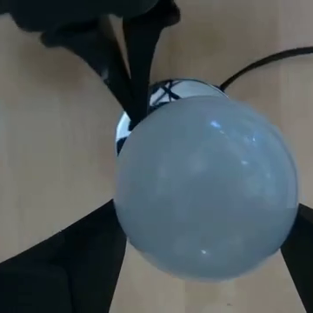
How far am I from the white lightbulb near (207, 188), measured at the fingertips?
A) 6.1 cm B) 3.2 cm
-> B) 3.2 cm
